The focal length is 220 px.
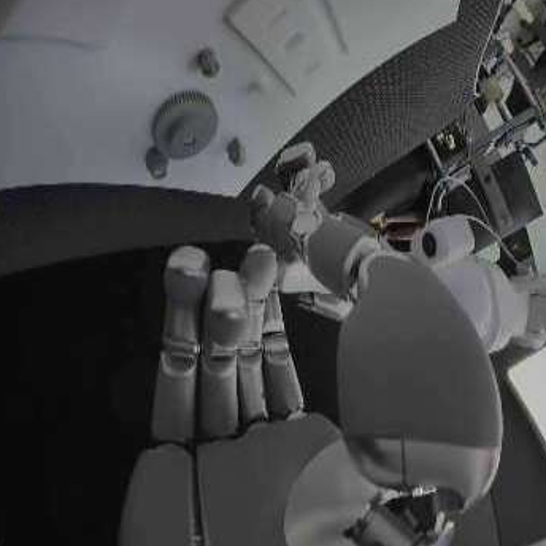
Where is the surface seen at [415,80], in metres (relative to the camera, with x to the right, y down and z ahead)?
(0.209, -0.249, 0.237)

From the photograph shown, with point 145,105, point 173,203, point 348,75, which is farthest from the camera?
point 173,203

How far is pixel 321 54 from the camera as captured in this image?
165 mm

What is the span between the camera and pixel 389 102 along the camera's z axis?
280mm

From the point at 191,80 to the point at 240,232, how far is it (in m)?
0.36

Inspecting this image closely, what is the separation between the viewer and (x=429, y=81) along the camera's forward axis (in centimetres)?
24.4

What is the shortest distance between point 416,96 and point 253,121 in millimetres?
298

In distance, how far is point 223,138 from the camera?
225 millimetres

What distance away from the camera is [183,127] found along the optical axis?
0.538 ft

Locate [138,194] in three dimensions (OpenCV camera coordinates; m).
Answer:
(-0.159, -0.075, 0.225)

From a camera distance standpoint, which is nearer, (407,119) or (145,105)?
(145,105)

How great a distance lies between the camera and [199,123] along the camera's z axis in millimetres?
170

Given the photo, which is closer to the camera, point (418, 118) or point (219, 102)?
point (219, 102)

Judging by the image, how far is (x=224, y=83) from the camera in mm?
164

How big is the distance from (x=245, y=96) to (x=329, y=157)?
0.24 metres

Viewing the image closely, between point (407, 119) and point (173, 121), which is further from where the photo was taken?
point (407, 119)

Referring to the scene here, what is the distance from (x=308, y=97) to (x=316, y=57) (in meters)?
0.06

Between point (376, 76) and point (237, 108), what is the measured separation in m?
0.19

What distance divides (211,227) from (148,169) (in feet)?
0.74

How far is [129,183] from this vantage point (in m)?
0.20

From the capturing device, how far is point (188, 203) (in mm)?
302

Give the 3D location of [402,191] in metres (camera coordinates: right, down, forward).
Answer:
(0.785, -0.424, 1.139)

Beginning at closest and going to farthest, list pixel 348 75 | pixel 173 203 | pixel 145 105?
pixel 145 105 → pixel 348 75 → pixel 173 203
